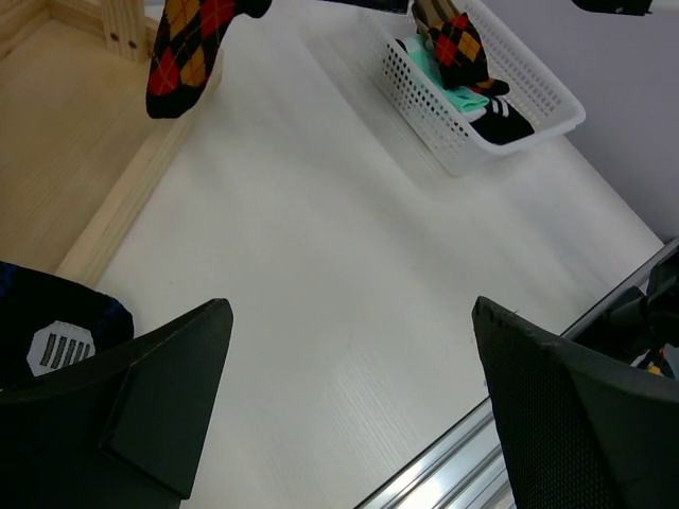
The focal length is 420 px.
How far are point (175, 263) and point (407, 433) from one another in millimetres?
295

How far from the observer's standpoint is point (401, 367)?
0.450 m

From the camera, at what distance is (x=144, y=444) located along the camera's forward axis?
0.091 meters

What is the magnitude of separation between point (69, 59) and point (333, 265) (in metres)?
0.416

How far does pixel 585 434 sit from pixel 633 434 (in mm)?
14

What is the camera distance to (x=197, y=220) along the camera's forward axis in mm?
462

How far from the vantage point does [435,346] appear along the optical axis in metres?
0.476

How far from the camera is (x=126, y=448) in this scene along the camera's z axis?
0.275 feet

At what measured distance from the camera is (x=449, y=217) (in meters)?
0.582

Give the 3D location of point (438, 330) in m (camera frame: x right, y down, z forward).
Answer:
(0.110, 0.088, 0.488)

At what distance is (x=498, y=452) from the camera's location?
1.434ft

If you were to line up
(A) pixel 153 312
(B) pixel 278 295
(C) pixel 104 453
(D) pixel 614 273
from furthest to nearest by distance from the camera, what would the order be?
(D) pixel 614 273
(B) pixel 278 295
(A) pixel 153 312
(C) pixel 104 453

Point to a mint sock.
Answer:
(455,98)

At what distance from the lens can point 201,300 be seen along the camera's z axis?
41.9 centimetres

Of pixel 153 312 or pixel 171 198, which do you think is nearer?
pixel 153 312

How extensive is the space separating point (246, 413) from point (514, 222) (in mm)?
463

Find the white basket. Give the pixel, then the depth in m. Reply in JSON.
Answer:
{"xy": [419, 106], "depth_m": 0.595}

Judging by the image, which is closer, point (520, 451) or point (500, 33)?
point (520, 451)

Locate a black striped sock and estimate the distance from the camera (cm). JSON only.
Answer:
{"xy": [499, 121], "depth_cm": 65.9}

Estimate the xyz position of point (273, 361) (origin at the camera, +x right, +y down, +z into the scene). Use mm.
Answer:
(-71, 105, 411)
